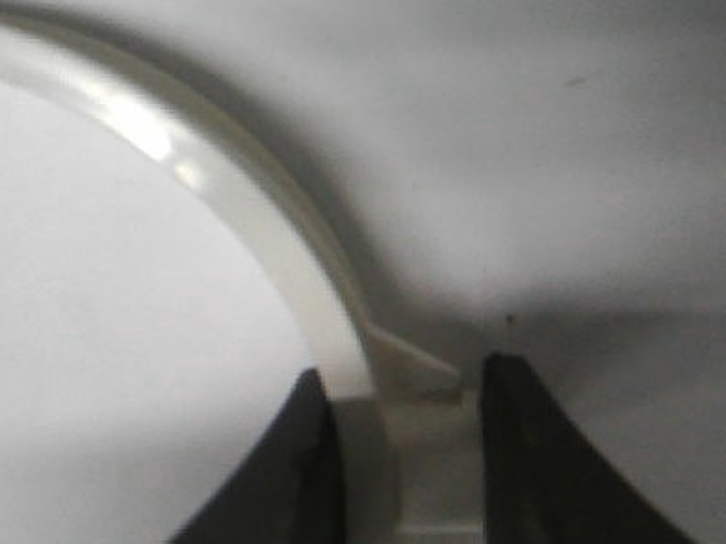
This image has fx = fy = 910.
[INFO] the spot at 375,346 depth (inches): 5
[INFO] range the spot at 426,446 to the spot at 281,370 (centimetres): 3
